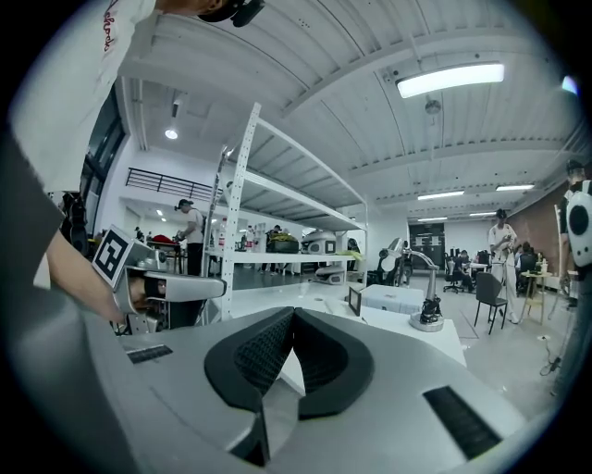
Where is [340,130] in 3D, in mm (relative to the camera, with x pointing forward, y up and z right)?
(1837, 1667, 709)

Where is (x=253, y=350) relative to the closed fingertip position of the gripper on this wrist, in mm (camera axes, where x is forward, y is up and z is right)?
(-46, -7, -15)

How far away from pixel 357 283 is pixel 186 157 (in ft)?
25.289

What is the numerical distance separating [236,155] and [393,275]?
2.862 meters

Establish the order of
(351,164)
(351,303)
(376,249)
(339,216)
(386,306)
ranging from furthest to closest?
(376,249) > (351,164) > (339,216) > (386,306) > (351,303)

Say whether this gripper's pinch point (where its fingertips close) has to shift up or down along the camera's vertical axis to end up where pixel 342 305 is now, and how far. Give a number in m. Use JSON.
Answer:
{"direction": "down", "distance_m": 0.331}

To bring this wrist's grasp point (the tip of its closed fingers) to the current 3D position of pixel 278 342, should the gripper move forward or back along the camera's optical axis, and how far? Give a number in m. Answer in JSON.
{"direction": "back", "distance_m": 0.024}

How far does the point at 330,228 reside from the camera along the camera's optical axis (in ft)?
6.755

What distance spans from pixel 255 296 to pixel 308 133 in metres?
2.397

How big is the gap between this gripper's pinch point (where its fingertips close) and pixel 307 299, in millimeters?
779

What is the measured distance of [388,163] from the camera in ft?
7.431

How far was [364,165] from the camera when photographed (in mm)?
2624

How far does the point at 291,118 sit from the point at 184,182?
6.027 meters

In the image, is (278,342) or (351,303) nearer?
(278,342)

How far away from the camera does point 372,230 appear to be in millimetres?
4847

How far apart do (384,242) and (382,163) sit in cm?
306.0

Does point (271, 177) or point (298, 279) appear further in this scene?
point (298, 279)

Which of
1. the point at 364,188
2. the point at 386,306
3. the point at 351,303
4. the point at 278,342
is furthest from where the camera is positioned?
the point at 364,188

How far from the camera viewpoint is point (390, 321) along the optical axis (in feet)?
1.572

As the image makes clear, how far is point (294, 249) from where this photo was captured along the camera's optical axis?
1.338 m

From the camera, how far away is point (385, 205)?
403.8cm

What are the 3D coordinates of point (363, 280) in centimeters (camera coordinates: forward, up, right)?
(189.7, -65.2, 100.7)

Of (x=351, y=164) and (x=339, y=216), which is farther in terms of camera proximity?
(x=351, y=164)

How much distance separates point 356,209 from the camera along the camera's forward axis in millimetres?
4453

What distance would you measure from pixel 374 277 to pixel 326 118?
118.95 inches

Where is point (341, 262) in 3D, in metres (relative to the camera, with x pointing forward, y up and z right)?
(2.298, -0.437, 0.784)

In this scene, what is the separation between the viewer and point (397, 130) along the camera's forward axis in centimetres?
157.4
